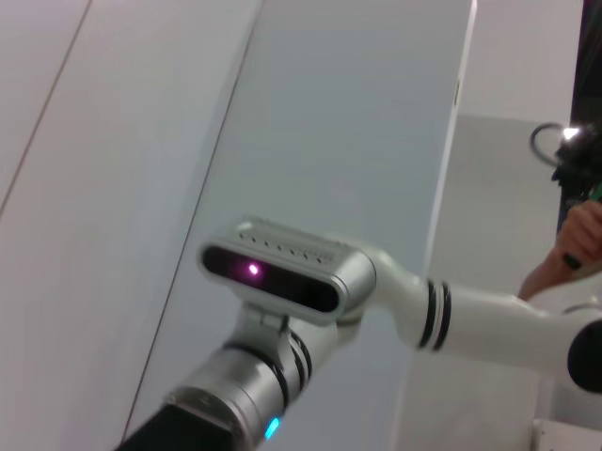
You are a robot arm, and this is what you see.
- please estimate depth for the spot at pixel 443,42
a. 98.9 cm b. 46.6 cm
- a
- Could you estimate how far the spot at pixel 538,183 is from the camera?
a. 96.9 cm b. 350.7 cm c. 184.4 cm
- c
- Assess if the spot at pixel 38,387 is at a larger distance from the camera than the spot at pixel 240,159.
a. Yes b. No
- b
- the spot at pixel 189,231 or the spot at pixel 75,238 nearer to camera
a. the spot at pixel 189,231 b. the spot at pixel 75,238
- b
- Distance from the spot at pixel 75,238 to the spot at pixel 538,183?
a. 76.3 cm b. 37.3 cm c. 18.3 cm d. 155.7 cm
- d
